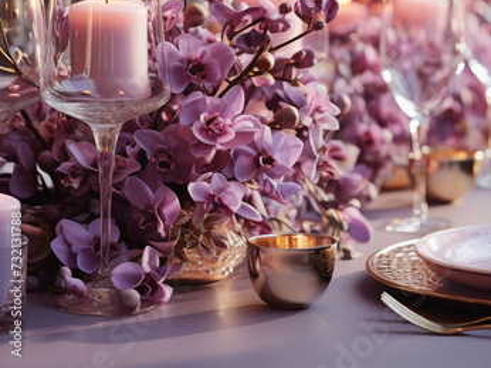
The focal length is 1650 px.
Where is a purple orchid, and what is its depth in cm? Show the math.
Pixel: (219, 121)
Opposite edges: (180, 115), (260, 127)
Apparent size = √((260 - 180)² + (127 - 115)²) = 81 px
Actual size ≈ 5.5 cm
Depth = focal length · actual size / apparent size = 1650 · 5.5 / 81 = 112.0 cm
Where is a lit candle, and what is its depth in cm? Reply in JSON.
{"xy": [109, 46], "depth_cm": 106.6}
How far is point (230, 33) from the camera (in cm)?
117.1
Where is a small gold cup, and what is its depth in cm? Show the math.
Pixel: (291, 267)
Opposite edges: (249, 272), (334, 263)
Apparent size = √((334 - 249)² + (272 - 263)²) = 85 px
Actual size ≈ 5.7 cm
Depth = focal length · actual size / apparent size = 1650 · 5.7 / 85 = 110.6 cm
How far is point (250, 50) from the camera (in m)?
1.166
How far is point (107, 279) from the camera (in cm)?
112.0
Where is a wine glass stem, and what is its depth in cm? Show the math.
Pixel: (105, 189)
Opposite edges: (104, 277), (107, 125)
Apparent size = √((107 - 104)² + (277 - 125)²) = 152 px
Actual size ≈ 10.1 cm
Depth = focal length · actual size / apparent size = 1650 · 10.1 / 152 = 109.6 cm
